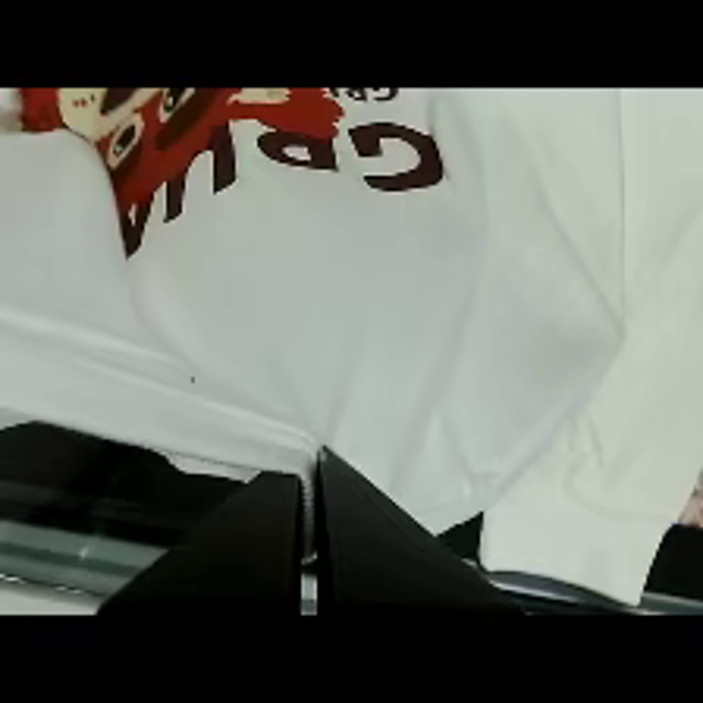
What depth does the camera see the surface at column 86, row 557 at?
A. 97.4 cm
B. 46.4 cm
C. 22.1 cm
B. 46.4 cm
30 cm: is the surface at column 560, row 572 farther than that from the camera?
A. No
B. Yes
B. Yes
Distance of the surface at column 666, row 381 from the lens?
A. 78.8 cm
B. 39.6 cm
B. 39.6 cm
Distance of the surface at column 509, row 575 from the lens?
A. 19.9 cm
B. 9.3 cm
C. 42.3 cm
D. 90.0 cm
C. 42.3 cm
I'd like the distance from the camera to the surface at column 120, row 579.
A. 46.0 cm
B. 74.5 cm
A. 46.0 cm
